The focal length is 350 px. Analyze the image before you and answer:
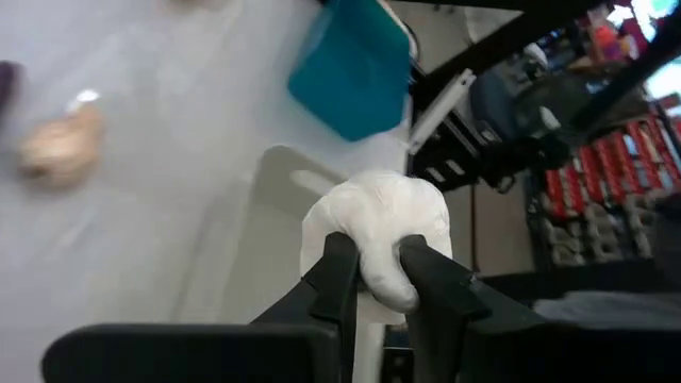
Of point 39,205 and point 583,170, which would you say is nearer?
point 39,205

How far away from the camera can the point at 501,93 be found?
79.28 inches

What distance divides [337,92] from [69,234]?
0.256 m

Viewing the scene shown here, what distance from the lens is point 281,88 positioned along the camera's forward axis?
1.208 feet

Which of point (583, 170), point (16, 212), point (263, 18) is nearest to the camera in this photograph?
point (16, 212)

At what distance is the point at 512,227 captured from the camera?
298.3 cm

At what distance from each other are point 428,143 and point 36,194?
1.848 ft

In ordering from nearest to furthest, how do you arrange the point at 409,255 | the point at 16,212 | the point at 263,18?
the point at 409,255
the point at 16,212
the point at 263,18

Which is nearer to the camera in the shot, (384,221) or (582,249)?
(384,221)

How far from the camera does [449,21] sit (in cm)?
311.9

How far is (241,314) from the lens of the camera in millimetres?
261

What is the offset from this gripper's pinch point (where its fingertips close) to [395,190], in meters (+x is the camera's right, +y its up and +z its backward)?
(0.007, 0.020, -0.003)

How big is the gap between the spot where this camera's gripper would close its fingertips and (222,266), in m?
0.189

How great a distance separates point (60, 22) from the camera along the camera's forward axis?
23.6 centimetres

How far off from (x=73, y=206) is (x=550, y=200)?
376.1cm

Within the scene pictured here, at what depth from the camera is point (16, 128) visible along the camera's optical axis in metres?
0.203

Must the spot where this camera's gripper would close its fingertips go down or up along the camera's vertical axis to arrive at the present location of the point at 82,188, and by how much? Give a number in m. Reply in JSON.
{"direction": "up", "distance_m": 0.023}

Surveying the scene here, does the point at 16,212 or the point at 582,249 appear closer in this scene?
the point at 16,212

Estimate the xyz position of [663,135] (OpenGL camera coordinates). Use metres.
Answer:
(2.702, 0.504, -2.882)

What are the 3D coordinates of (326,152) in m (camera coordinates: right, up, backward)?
(-0.019, 0.048, -0.386)

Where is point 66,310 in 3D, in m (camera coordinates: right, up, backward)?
(-0.158, -0.065, -0.194)

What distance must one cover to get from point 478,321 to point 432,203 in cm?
6.1

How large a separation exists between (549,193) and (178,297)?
3758 millimetres

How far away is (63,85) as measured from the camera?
0.742 ft

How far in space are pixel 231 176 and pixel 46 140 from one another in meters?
0.130

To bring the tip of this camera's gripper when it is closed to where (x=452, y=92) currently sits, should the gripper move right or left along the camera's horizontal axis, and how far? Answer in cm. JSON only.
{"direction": "right", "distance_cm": 15.4}

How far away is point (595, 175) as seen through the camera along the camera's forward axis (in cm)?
312.8
